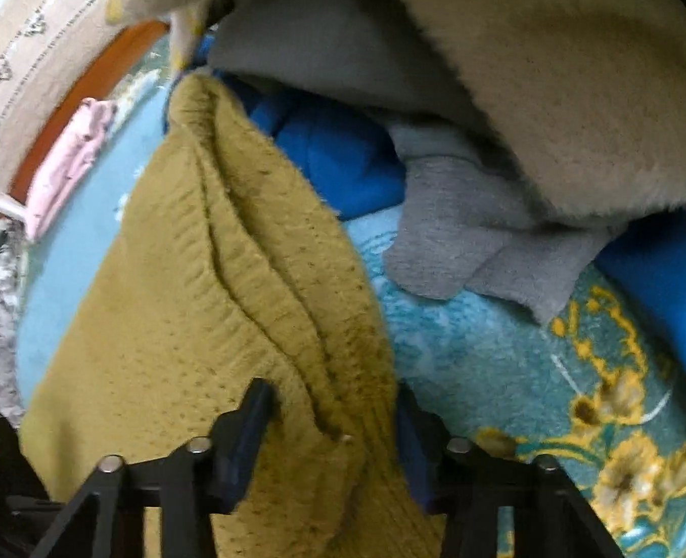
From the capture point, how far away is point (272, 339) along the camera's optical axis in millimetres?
111

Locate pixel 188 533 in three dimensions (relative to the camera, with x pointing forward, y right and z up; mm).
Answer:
(40, -29, -49)

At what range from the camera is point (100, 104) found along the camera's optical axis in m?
0.427

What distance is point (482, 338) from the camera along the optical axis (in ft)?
0.402

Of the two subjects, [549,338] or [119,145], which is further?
[119,145]

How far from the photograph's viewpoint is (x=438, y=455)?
0.068m

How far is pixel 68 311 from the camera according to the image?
0.935ft

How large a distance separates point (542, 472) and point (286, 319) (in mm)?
98

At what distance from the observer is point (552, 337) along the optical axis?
0.364ft

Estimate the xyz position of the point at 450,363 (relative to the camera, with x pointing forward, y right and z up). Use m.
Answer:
(0.125, 0.047, -0.036)

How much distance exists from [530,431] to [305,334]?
4.09 inches

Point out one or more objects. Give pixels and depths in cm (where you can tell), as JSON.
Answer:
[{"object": "blanket", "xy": [496, 352], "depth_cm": 11.9}, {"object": "grey garment", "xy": [461, 241], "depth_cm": 12.2}, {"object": "beige fleece", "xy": [547, 74]}, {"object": "pink cloth", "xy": [66, 165]}, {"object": "sweater", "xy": [228, 327], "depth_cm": 11.2}]

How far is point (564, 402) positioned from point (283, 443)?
117 millimetres

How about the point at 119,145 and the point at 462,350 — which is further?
the point at 119,145

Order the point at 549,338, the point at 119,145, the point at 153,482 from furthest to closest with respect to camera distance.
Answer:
the point at 119,145
the point at 549,338
the point at 153,482

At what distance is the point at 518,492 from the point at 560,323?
83mm

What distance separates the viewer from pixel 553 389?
105mm

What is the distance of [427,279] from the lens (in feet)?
0.416
